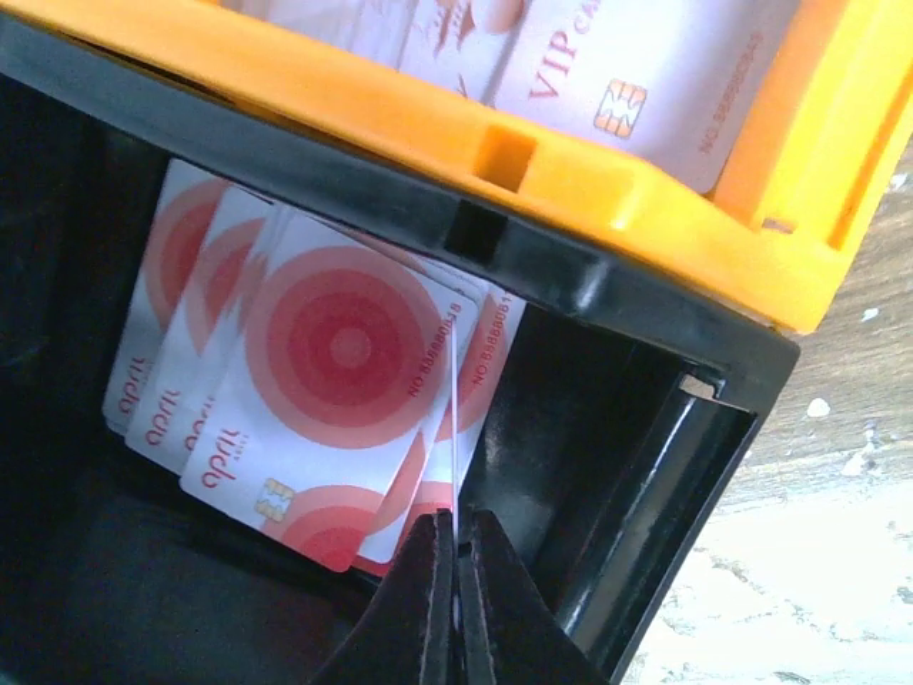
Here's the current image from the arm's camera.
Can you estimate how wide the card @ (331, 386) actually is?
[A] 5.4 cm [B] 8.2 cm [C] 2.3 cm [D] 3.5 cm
A
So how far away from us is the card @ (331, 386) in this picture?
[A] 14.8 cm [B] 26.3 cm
A
